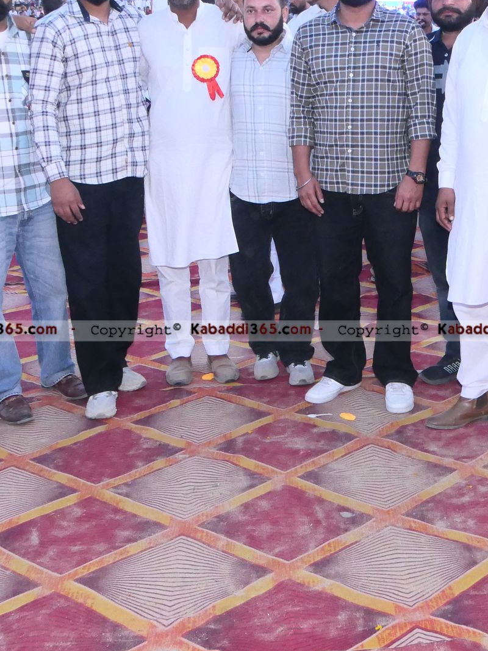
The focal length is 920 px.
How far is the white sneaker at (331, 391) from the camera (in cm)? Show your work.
Opposite edges: (305, 399), (358, 386)
Physical size across the line of sight ≈ 21.3 cm
Size in the image = √((358 − 305)² + (399 − 386)²) = 55 px
Depth = focal length × physical size ÷ size in the image = 920 × 21.3 ÷ 55 = 356.3 cm
